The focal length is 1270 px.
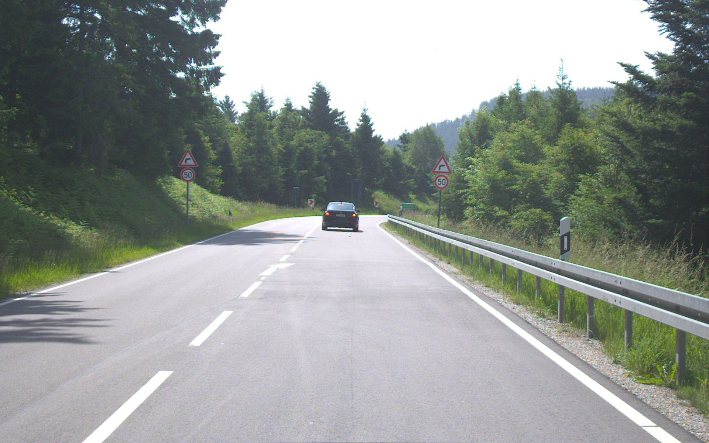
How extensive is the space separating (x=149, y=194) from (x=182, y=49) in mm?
13181

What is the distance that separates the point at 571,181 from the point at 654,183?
20.0 meters

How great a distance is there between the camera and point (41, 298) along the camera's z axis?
774 inches

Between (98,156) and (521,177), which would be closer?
(98,156)

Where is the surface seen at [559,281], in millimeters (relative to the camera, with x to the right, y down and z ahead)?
(2773, 850, 16910)

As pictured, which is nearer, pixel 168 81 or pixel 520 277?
pixel 520 277

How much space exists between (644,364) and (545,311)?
6598mm

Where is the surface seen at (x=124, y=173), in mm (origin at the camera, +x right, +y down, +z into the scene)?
(-9508, -1820, 52932)

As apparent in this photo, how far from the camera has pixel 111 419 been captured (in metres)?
8.68

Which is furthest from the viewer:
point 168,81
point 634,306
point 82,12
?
point 168,81

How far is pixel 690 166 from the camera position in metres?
34.1

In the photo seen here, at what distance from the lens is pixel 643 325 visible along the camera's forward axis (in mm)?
12416

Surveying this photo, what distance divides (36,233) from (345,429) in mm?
24002

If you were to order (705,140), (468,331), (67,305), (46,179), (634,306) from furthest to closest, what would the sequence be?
(46,179)
(705,140)
(67,305)
(468,331)
(634,306)

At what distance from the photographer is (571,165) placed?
5579cm

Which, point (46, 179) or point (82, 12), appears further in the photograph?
point (82, 12)

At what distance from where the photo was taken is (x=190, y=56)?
213 feet

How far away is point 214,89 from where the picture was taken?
68.2 meters

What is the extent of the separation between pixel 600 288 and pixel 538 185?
42637 millimetres

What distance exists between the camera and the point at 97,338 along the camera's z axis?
13690 mm

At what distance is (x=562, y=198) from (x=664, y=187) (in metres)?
20.6

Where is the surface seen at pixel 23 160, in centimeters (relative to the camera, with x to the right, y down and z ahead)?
(-1286, -222, 4944)

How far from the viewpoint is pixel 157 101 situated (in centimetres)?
6357
